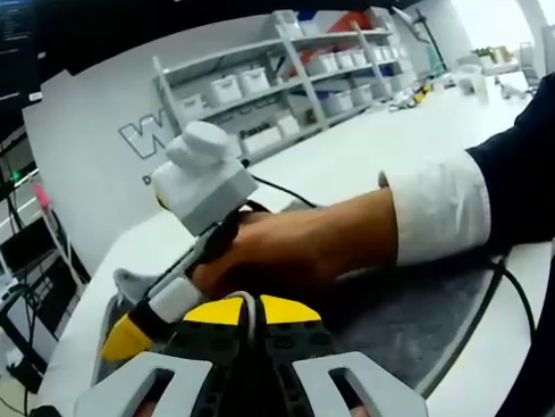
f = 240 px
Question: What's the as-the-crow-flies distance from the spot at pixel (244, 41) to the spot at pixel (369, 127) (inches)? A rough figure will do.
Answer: roughly 111 in

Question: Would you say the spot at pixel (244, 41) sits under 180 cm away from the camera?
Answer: No.

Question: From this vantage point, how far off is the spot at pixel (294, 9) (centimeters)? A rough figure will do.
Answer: The spot at pixel (294, 9) sits about 298 cm away.

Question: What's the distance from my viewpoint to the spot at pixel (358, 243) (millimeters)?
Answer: Approximately 160 mm.

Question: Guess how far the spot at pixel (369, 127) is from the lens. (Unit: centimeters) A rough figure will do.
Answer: Close to 90 cm.

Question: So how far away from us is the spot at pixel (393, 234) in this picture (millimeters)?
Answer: The depth is 157 mm.

